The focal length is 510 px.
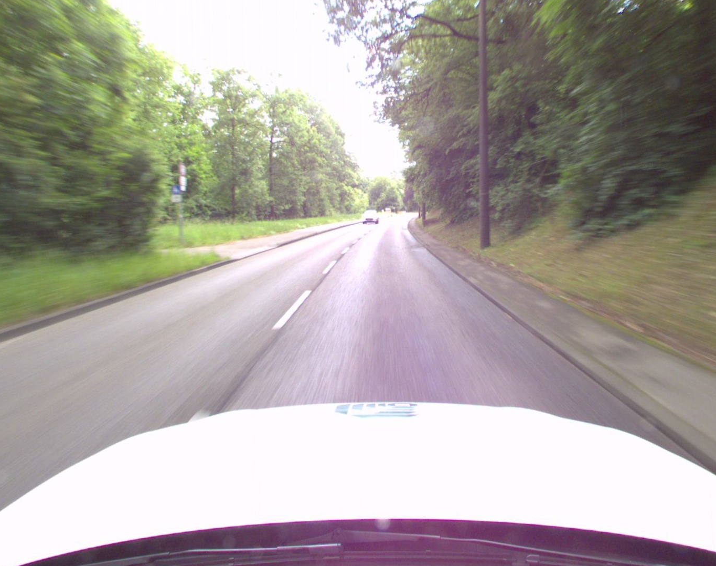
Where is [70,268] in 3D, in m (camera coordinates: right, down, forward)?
(-4.95, -0.28, 8.94)

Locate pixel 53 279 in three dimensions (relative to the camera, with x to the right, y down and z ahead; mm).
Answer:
(-4963, -87, 8479)

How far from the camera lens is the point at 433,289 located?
10080 millimetres

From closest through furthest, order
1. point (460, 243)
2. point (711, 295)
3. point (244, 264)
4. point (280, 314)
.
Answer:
point (711, 295)
point (280, 314)
point (244, 264)
point (460, 243)

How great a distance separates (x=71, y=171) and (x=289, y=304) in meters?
7.15

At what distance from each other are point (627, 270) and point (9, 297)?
30.9 feet

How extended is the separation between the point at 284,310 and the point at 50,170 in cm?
727

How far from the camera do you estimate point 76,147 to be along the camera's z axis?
516 inches

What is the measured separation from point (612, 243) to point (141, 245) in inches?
463

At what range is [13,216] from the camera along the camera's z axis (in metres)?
11.6

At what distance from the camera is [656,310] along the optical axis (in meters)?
6.23

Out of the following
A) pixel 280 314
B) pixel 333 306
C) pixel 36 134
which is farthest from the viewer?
pixel 36 134

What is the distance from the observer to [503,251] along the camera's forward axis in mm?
14457

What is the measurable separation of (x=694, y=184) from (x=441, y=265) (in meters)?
6.51

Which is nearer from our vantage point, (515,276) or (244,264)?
(515,276)

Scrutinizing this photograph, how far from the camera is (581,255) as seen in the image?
403 inches

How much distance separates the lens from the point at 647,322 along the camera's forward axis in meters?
6.00

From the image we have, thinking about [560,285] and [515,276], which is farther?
[515,276]

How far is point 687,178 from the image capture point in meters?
9.59

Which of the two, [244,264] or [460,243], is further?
[460,243]

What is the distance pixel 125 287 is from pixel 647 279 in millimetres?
9039

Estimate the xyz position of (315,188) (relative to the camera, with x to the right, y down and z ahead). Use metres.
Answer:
(-6.05, -13.57, 72.08)

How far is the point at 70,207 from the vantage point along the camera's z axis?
1089cm
